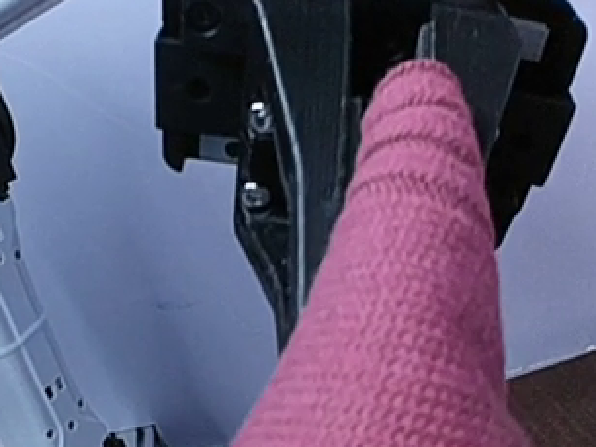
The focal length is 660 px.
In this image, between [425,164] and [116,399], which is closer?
[425,164]

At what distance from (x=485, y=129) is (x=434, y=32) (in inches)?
0.89

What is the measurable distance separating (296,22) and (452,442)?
86mm

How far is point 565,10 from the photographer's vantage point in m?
0.147

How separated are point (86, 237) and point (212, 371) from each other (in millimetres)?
194

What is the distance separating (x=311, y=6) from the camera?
0.411ft

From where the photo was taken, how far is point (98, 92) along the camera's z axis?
565 millimetres

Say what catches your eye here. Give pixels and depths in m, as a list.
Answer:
- magenta-pink sock (403, 375): 0.070 m

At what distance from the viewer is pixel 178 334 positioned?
0.657 metres

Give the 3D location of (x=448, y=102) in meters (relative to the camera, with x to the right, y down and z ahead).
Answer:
(0.022, -0.017, 0.093)

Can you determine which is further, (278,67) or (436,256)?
(278,67)

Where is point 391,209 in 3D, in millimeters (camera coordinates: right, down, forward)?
(12, -2, 83)

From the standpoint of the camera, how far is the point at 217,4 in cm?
13.5

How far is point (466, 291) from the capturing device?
3.00 inches

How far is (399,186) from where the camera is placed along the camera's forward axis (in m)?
0.085

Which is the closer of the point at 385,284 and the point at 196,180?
the point at 385,284

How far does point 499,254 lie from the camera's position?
0.695 meters

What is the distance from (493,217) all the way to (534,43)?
0.045m
